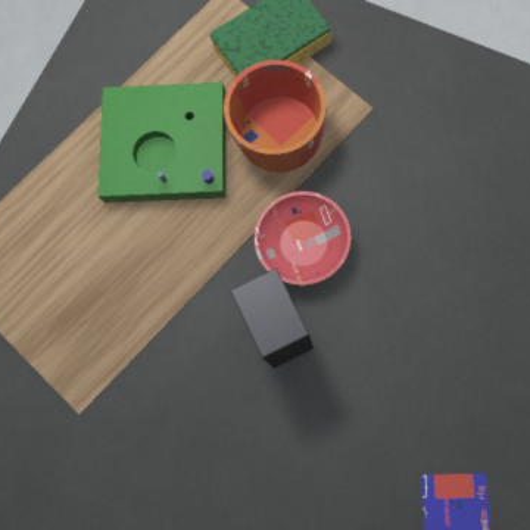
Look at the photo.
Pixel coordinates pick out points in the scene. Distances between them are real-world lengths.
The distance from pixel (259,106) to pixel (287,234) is 0.131 m.
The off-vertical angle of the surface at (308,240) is 90°.
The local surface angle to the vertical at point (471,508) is 90°.
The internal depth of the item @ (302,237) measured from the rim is 0.019 m.
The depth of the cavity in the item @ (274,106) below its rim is 0.053 m.
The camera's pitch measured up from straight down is 15°.
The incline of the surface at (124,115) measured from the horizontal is 0°.
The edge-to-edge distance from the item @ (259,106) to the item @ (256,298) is 0.110 m.
